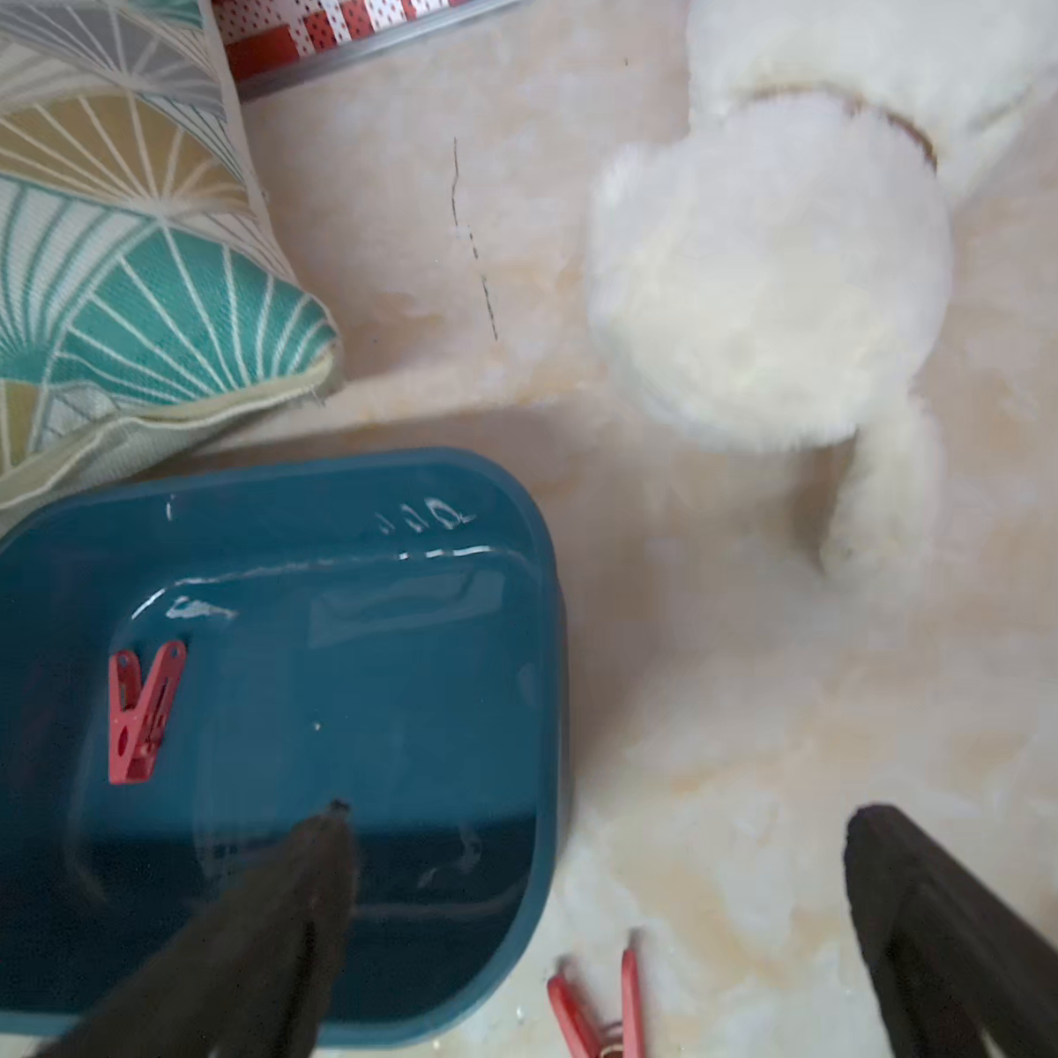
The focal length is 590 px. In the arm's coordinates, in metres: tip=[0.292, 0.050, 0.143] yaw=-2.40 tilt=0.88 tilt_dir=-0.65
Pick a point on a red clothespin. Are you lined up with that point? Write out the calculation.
Red clothespin: at (137, 703)
Spot straight below the gripper: (670, 821)
Error right in the picture ≈ -0.240 m
Error up in the picture ≈ 0.041 m
Picture right, in the arm's axes = (cos(yaw), sin(yaw)) = (cos(-2.40), sin(-2.40)) = (-0.737, -0.675)
Picture up, in the arm's axes = (-sin(yaw), cos(yaw)) = (0.675, -0.737)
Move = error right × picture right + error up × picture up = -0.240 × (-0.737, -0.675) + 0.041 × (0.675, -0.737) = (0.205, 0.132) m
Goal = tip + move = (0.292, 0.050) + (0.205, 0.132) = (0.497, 0.182) m
Distance to move = √(0.205² + 0.132²) = 0.244 m
Lined up (within 0.02 m)? 0.244 ≥ 0.02, so no
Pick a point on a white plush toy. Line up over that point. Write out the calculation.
White plush toy: at (771, 233)
Spot straight below the gripper: (670, 821)
Error right in the picture ≈ 0.045 m
Error up in the picture ≈ 0.150 m
Picture right, in the arm's axes = (cos(yaw), sin(yaw)) = (cos(-2.40), sin(-2.40)) = (-0.737, -0.675)
Picture up, in the arm's axes = (-sin(yaw), cos(yaw)) = (0.675, -0.737)
Move = error right × picture right + error up × picture up = 0.045 × (-0.737, -0.675) + 0.150 × (0.675, -0.737) = (0.068, -0.141) m
Goal = tip + move = (0.292, 0.050) + (0.068, -0.141) = (0.360, -0.091) m
Distance to move = √(0.068² + (-0.141)²) = 0.157 m
Lined up before the move (within 0.02 m)? 0.157 ≥ 0.02, so no
